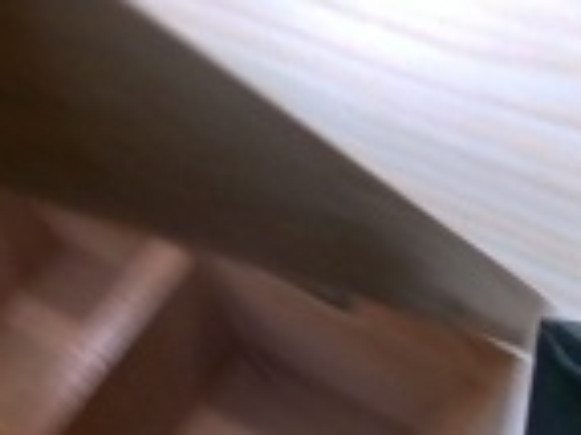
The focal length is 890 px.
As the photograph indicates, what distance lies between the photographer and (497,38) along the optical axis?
265mm

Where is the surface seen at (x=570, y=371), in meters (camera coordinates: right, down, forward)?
(0.027, 0.015, 0.091)

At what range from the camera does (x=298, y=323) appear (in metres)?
0.182

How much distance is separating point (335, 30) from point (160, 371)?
0.136 metres

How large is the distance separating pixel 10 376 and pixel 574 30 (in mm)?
180

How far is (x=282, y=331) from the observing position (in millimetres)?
188

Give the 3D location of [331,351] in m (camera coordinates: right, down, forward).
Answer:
(0.008, 0.028, 0.185)

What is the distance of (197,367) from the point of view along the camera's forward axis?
19.5cm

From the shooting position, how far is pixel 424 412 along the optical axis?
184 mm

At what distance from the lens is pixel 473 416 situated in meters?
0.150

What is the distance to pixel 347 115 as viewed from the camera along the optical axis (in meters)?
0.257

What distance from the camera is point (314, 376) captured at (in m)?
0.201

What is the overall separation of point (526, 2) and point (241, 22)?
83mm

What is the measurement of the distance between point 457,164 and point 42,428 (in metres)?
0.134

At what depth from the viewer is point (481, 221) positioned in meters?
0.231

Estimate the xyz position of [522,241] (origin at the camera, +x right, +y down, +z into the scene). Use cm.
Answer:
(5.5, 0.7, 22.6)

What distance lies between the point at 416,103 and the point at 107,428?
0.132m

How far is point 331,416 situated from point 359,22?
0.420ft
